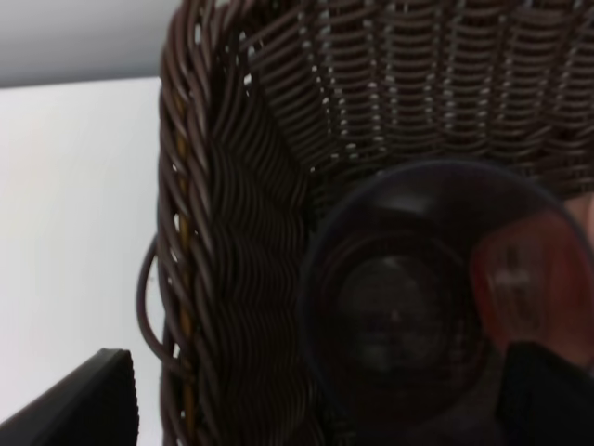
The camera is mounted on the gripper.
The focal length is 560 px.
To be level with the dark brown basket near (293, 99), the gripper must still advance 0.095 m.
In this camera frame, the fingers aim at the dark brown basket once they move up.
